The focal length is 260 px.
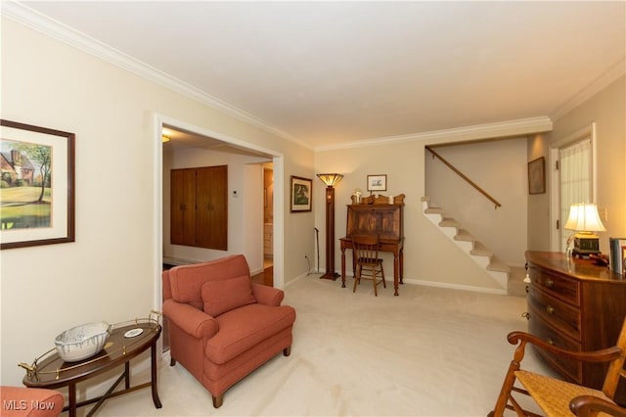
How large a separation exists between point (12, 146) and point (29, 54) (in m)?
0.58

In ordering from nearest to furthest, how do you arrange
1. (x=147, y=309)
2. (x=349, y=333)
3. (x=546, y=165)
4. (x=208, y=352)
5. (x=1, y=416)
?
(x=1, y=416)
(x=208, y=352)
(x=147, y=309)
(x=349, y=333)
(x=546, y=165)

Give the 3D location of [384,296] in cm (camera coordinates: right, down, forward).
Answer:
(106, 129, 378)

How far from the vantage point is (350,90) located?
2598mm

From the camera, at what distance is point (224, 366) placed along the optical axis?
1.75 metres

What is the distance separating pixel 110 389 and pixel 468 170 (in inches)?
228

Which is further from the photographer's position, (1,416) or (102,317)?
(102,317)

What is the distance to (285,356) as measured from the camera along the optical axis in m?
2.27

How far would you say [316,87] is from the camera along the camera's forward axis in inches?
99.3

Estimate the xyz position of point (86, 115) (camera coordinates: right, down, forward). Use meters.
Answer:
(-1.59, -0.66, 1.80)

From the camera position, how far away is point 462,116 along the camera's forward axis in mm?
3398

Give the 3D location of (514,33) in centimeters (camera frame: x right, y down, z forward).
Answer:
(137, -118, 174)

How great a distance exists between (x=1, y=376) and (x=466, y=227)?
19.5 ft

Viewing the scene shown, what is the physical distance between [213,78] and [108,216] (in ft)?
4.78

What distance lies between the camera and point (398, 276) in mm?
4133

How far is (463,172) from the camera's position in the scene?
4992mm

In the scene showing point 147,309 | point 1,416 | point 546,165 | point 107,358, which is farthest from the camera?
point 546,165

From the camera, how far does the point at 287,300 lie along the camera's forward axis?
3664mm

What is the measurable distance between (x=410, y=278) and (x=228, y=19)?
4.31 m

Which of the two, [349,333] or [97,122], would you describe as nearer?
[97,122]

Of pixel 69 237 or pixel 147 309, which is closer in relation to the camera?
pixel 69 237

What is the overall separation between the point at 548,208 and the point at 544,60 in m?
2.47

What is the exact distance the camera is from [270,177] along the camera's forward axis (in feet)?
22.8
